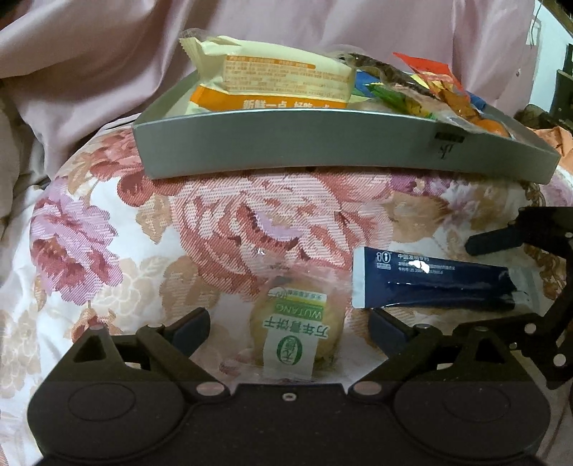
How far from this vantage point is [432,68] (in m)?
0.216

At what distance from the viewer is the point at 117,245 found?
163 mm

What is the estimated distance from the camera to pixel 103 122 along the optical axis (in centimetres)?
23.0

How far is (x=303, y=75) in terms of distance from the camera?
0.154m

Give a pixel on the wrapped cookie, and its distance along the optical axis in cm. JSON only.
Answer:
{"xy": [295, 335], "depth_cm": 12.5}

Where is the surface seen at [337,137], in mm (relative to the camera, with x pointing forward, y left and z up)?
(134, -26, 59)

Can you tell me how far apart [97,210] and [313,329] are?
0.540 ft

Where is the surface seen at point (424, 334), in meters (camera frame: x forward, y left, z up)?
(0.086, -0.050, -0.033)

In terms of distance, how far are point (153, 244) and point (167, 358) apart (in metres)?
0.120

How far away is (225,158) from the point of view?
5.48 inches

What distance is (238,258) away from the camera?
0.568 ft

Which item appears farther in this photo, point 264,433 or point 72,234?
point 72,234

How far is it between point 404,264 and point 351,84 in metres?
0.140

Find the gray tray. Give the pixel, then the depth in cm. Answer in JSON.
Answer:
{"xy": [286, 143], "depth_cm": 13.6}

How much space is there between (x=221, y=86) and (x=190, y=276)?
125 mm

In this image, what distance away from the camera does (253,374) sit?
0.439 feet

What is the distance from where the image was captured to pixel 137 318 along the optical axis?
150mm

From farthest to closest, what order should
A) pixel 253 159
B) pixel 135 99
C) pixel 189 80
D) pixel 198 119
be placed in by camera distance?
pixel 135 99 → pixel 189 80 → pixel 253 159 → pixel 198 119

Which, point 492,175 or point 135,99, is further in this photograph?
point 135,99
